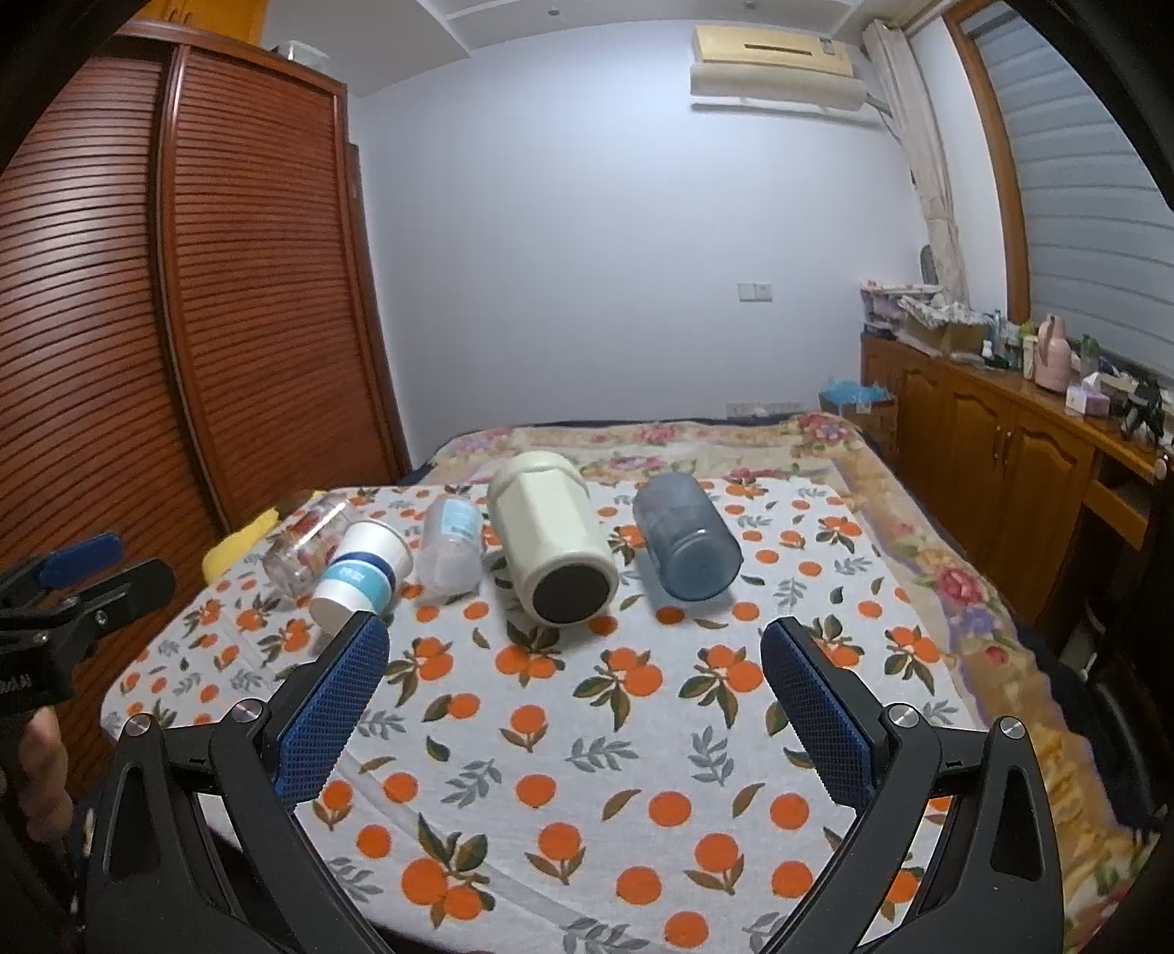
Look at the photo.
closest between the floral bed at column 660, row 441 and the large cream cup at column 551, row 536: the large cream cup
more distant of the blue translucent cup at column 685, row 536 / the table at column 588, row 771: the blue translucent cup
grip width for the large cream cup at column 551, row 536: 7.1 centimetres
